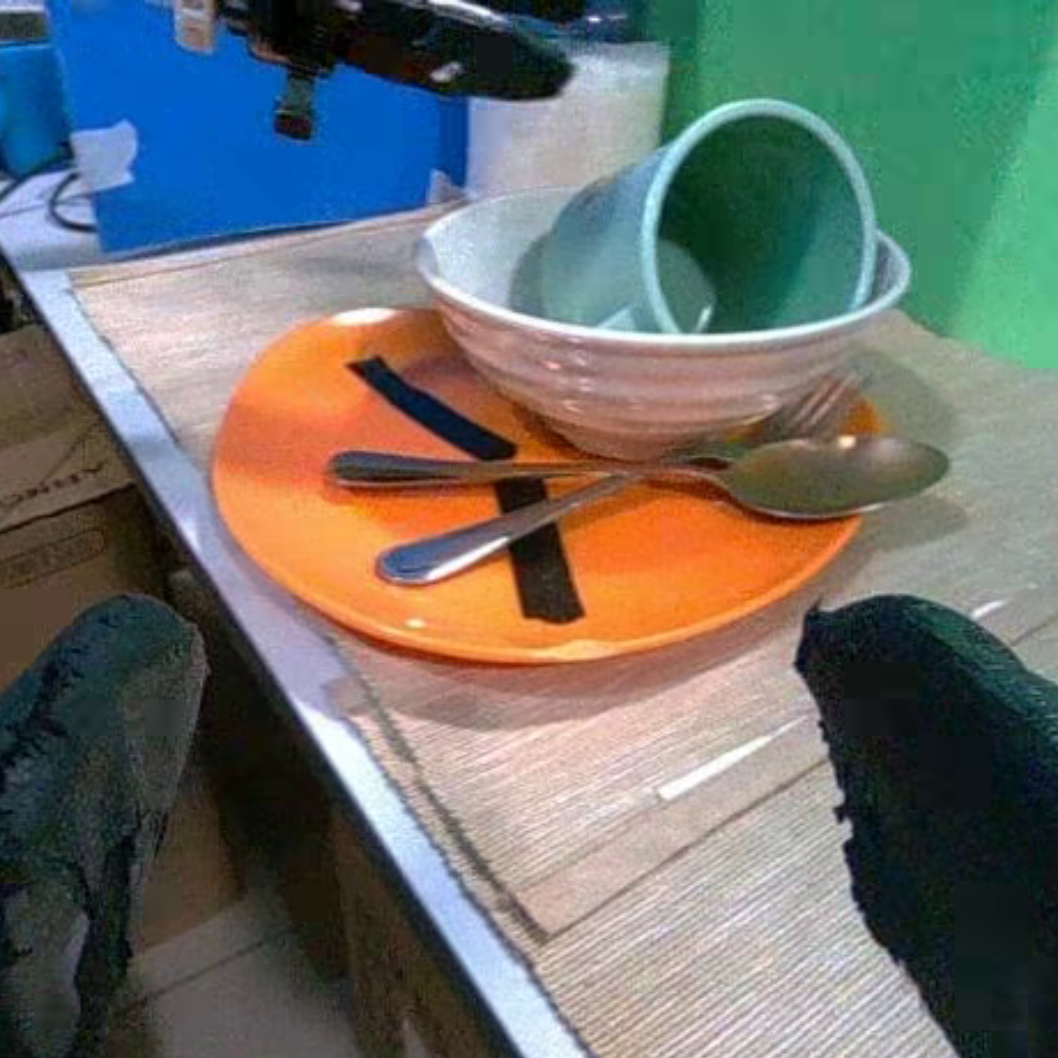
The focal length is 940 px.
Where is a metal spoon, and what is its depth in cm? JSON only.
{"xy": [803, 481], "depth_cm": 27.7}
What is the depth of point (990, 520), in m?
0.303
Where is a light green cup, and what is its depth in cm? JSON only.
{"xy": [778, 258], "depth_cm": 31.0}
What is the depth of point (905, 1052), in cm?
17.1
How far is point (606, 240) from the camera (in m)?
0.280
